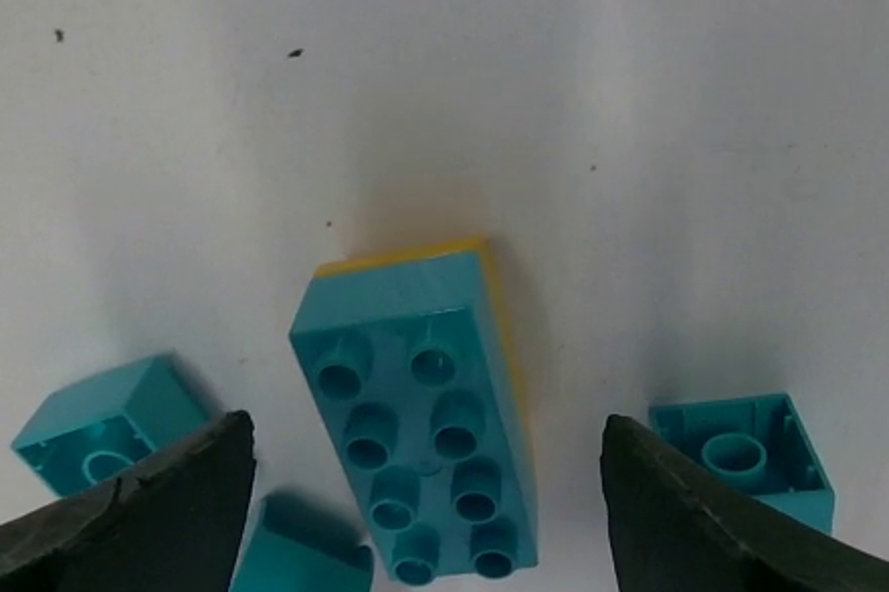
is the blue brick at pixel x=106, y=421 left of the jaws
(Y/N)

Y

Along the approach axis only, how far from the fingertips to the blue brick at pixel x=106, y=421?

1.2 cm

